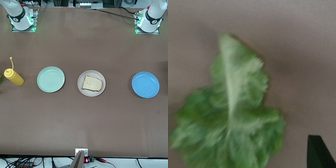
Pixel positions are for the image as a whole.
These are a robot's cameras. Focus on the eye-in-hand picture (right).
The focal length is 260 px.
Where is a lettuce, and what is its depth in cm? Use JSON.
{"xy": [229, 136], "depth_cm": 26.6}
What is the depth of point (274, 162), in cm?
28.5
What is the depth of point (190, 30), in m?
0.269
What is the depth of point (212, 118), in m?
0.268
